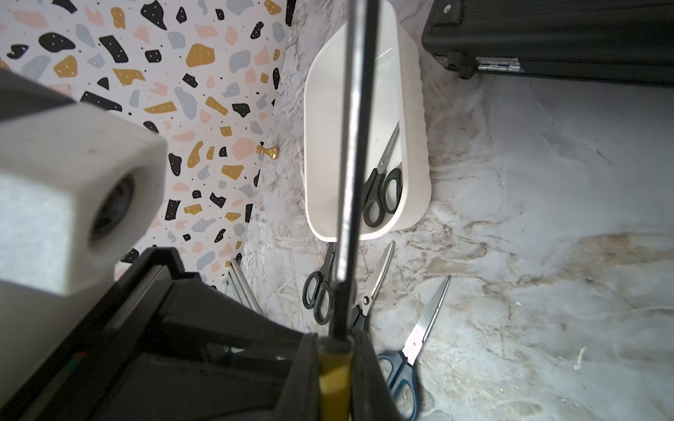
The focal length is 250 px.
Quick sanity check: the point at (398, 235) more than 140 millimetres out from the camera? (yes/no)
yes

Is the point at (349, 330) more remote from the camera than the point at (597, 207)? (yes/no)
no

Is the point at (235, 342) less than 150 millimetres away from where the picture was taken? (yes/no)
yes

